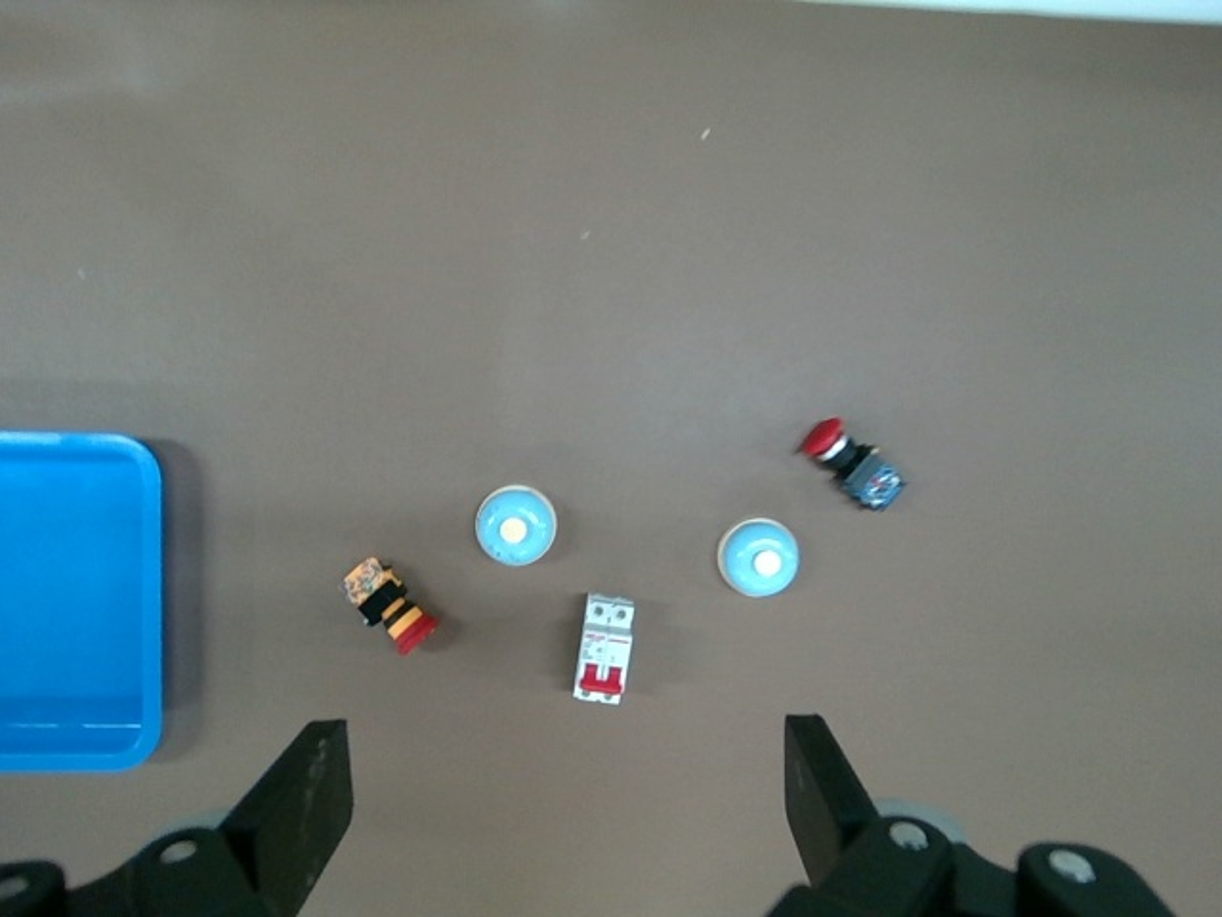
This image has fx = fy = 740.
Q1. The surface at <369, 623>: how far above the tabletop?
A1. 2.8 centimeters

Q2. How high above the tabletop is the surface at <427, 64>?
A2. 0.0 centimeters

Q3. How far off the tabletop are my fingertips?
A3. 44.0 centimeters

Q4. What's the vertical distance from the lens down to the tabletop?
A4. 60.2 centimeters

